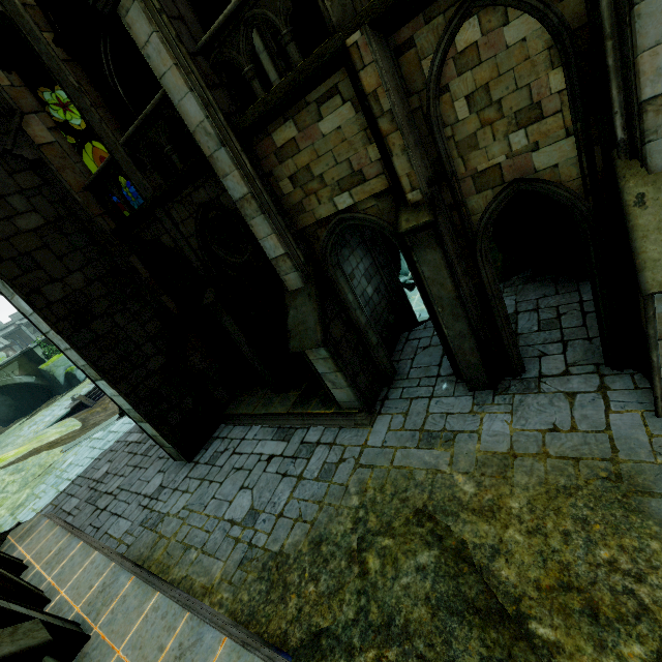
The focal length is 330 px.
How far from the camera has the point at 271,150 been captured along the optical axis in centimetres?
618

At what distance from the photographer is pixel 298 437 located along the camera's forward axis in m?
8.84

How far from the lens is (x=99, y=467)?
13.5 m

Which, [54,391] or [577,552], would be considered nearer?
[577,552]

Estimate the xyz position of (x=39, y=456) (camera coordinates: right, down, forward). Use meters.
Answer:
(-15.44, 6.66, 17.55)

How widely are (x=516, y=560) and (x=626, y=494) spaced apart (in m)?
1.72

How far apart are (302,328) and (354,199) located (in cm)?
284

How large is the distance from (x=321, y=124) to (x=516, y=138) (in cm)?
301

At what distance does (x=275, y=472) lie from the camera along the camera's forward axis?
8164 millimetres

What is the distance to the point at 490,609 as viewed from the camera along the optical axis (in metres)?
4.09

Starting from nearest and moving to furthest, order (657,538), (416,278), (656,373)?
(657,538) → (656,373) → (416,278)

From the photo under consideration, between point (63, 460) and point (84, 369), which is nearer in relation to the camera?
point (84, 369)

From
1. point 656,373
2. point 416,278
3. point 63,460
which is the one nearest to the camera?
point 656,373

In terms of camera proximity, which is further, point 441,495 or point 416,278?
point 416,278

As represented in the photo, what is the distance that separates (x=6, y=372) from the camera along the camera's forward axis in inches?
1150

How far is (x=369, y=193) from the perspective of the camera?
5.91 meters

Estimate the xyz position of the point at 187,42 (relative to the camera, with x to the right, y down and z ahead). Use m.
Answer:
(-2.39, -4.81, 5.53)

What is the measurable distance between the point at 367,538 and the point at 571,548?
115 inches

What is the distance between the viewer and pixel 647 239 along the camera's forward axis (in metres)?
3.89

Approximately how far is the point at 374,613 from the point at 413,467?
240cm

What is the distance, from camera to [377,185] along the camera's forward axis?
5.77 m

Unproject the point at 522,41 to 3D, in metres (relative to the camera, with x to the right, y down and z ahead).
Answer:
(2.35, -3.54, 4.05)

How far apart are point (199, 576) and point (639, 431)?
831 cm
